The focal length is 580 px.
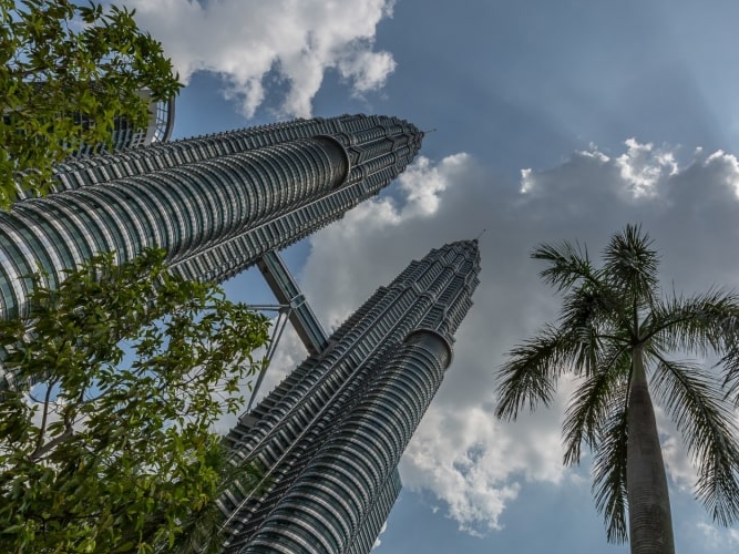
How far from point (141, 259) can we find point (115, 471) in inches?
155

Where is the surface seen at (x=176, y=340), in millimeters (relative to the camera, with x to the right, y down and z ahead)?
(-3269, 1102, 10057)

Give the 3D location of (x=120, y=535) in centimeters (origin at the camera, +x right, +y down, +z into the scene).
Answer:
(-318, 334, 755)

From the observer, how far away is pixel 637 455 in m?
12.1

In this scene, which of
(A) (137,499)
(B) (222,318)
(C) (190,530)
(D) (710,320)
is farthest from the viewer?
(C) (190,530)

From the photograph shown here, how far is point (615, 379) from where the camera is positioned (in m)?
16.7

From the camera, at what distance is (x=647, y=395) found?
535 inches

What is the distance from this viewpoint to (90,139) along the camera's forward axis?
382 inches

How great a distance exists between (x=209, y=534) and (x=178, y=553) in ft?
16.4

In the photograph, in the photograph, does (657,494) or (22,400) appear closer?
(22,400)

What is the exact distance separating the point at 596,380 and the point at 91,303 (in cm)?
1339

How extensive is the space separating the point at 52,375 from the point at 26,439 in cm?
94

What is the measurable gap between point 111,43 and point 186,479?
7.07 meters

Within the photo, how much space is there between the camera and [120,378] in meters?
9.25

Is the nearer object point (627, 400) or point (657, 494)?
point (657, 494)

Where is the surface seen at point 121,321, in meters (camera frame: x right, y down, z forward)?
(-4.03, 0.75, 9.68)

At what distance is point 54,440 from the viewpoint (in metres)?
8.73

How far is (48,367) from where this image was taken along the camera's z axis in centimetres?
882

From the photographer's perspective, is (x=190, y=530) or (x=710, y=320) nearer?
(x=710, y=320)

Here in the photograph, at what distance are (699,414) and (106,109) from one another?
15.2m

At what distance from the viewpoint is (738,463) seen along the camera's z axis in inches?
543

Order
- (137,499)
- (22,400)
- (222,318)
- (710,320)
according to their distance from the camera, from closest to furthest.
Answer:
(137,499) → (22,400) → (222,318) → (710,320)

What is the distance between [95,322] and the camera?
944 cm
